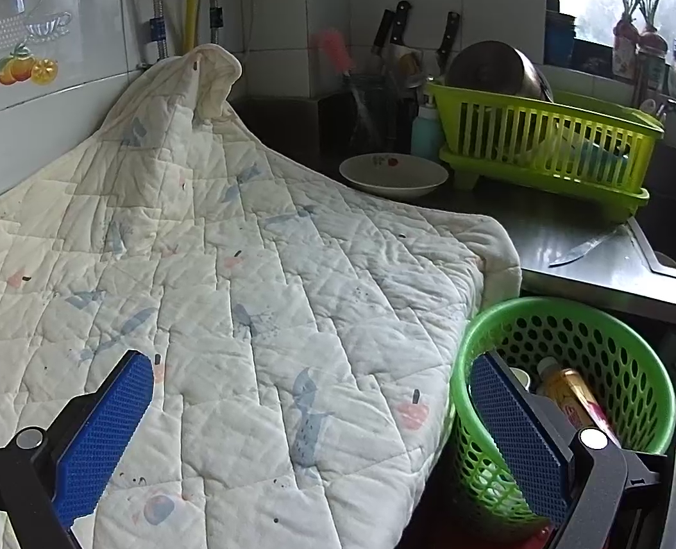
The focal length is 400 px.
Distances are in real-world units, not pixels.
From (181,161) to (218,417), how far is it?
0.382 meters

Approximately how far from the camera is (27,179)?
377 millimetres

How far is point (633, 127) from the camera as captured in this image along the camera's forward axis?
460 mm

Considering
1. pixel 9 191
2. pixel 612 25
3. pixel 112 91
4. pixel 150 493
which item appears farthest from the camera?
pixel 612 25

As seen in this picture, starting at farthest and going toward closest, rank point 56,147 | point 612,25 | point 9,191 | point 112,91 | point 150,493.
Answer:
point 612,25 → point 112,91 → point 56,147 → point 9,191 → point 150,493

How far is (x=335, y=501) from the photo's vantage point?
0.223 m

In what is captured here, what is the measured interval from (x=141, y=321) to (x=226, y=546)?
241 mm

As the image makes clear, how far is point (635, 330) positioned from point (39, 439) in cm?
60.9

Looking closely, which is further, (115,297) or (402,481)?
(115,297)

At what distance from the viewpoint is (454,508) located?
432 mm

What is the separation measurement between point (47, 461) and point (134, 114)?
0.541 m

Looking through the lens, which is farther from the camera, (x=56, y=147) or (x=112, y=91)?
(x=112, y=91)

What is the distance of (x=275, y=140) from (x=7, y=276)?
2.013 feet

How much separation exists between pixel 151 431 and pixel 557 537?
0.920ft

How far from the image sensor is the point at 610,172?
526 mm

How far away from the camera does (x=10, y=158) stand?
36.8 cm

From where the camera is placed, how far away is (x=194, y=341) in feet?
1.114

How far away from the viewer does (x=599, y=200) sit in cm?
56.0

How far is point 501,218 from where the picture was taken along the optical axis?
569 mm

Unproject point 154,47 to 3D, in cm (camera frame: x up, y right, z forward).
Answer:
(38.0, -30.8, 53.6)

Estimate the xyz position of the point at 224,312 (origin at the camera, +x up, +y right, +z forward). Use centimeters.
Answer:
(-3.8, -11.0, 37.5)

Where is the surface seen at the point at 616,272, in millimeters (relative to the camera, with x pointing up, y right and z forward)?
(-5, 384, 447)

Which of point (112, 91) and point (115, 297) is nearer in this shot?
point (115, 297)
